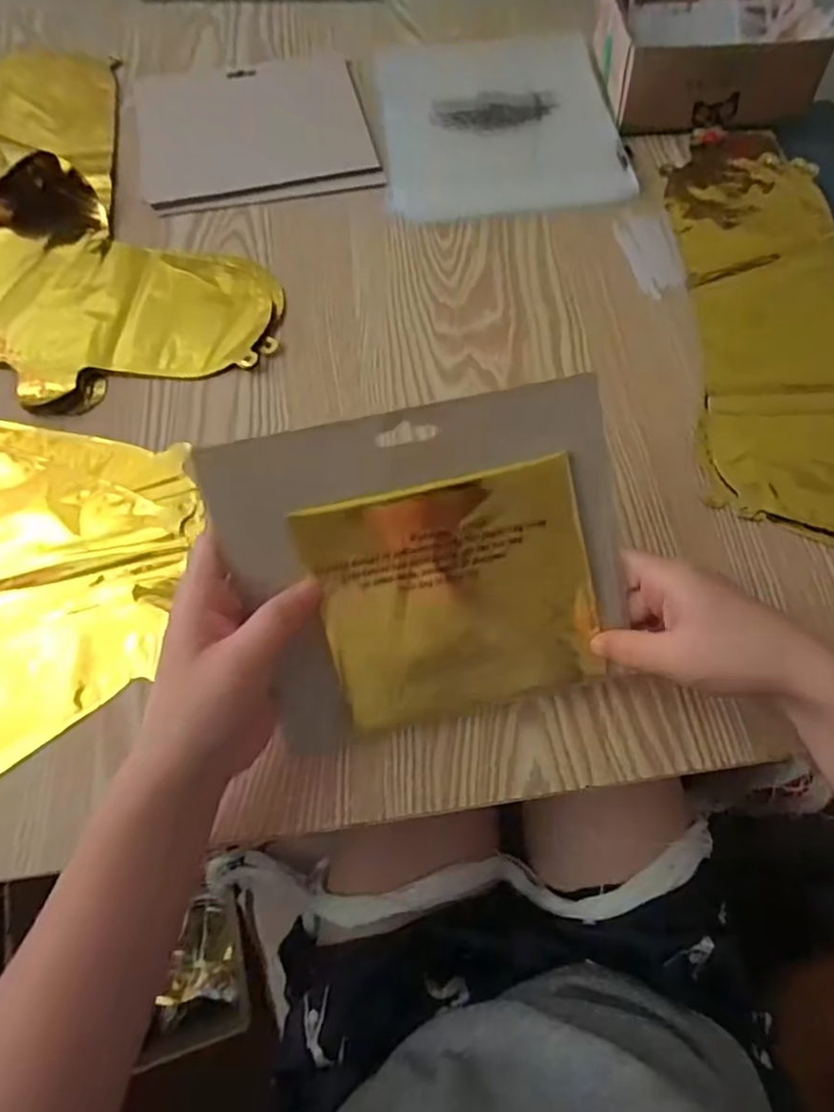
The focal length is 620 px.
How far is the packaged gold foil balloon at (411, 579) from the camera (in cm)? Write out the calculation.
Edge pixels: (226, 565), (615, 488)
Physical size ≈ 19.9 cm
Size in the image = √((615 − 226)² + (565 − 488)²) = 397 px
Distance from the camera = focal length × physical size ÷ size in the image = 620 × 19.9 ÷ 397 = 31.1 cm
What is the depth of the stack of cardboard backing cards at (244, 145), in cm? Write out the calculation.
Edge pixels: (138, 150), (367, 118)
Physical size ≈ 20.7 cm
Size in the image = √((367 − 138)² + (150 − 118)²) = 231 px
Distance from the camera = focal length × physical size ÷ size in the image = 620 × 20.7 ÷ 231 = 55.6 cm
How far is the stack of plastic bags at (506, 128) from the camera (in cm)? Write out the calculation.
Edge pixels: (382, 140), (611, 116)
Physical size ≈ 21.2 cm
Size in the image = √((611 − 382)² + (140 − 116)²) = 230 px
Distance from the camera = focal length × physical size ÷ size in the image = 620 × 21.2 ÷ 230 = 57.1 cm
